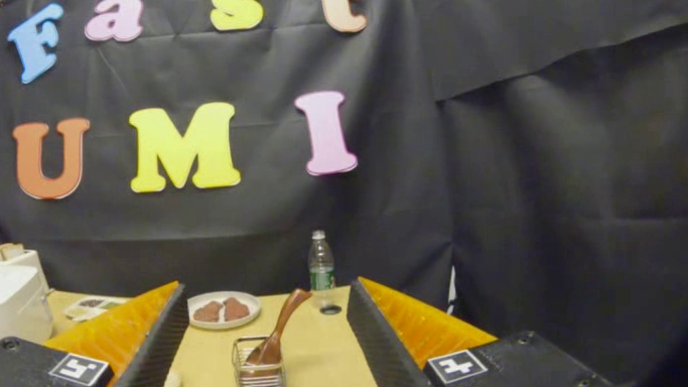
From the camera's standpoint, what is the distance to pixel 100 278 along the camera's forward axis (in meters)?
0.812

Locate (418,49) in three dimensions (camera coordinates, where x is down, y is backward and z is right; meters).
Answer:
(-0.630, -1.164, 0.332)

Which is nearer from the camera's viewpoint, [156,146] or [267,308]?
[267,308]

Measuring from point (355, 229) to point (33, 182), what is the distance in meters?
1.146

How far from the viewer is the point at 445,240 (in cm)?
120.2

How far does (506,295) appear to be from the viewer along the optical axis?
37.30 inches

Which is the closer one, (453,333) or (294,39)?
(453,333)

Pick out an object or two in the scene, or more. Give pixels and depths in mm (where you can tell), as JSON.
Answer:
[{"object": "water bottle", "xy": [321, 261]}, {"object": "wooden spoon", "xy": [281, 324], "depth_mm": 486}, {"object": "wire chopstick holder", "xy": [259, 379]}]

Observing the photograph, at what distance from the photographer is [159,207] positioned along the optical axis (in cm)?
89.7

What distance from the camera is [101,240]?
819 mm

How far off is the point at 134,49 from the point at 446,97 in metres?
1.157

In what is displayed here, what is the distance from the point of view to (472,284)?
1102 mm

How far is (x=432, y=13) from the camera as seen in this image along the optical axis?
1.056m

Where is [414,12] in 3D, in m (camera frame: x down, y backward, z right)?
(-0.832, -1.148, 0.349)

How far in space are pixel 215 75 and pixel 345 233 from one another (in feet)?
2.471

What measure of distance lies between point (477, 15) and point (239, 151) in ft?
3.177

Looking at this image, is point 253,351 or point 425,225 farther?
point 425,225

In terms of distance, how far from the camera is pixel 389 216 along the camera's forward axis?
1142mm
